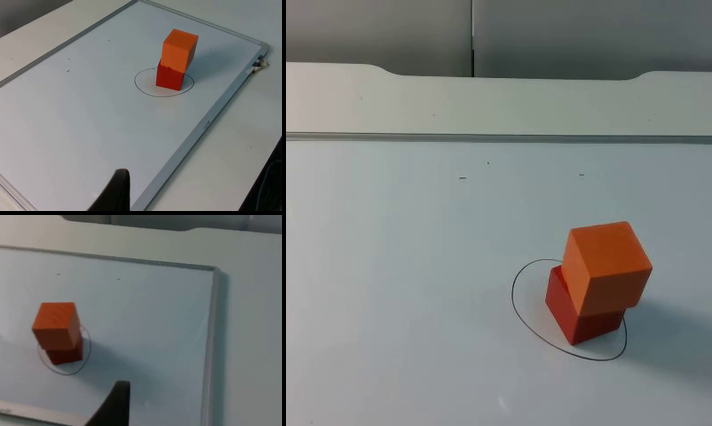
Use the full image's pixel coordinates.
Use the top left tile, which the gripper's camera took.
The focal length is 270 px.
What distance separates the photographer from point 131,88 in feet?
1.77

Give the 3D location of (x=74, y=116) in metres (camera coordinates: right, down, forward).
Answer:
(-0.123, 0.011, 0.494)

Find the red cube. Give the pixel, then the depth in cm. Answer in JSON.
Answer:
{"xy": [169, 78], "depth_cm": 51.7}

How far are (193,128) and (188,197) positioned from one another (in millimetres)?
127

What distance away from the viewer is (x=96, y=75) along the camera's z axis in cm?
56.8

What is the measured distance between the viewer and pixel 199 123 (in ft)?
1.59

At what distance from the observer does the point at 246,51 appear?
0.62m

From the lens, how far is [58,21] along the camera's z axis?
2.401 ft

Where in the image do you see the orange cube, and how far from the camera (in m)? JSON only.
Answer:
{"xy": [178, 49], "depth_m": 0.462}

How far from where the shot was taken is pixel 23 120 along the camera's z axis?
49.1cm

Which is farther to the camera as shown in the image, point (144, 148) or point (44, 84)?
point (44, 84)

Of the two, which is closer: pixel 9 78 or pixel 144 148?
pixel 144 148

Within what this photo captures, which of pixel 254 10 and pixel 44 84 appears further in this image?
pixel 254 10

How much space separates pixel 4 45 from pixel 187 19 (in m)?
0.46

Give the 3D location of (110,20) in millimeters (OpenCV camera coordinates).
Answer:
(-84, -236, 715)

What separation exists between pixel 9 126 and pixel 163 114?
27.5 cm

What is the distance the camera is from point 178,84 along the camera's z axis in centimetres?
52.1

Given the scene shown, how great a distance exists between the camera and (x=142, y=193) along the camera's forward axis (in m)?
0.40

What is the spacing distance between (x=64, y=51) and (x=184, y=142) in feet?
1.18
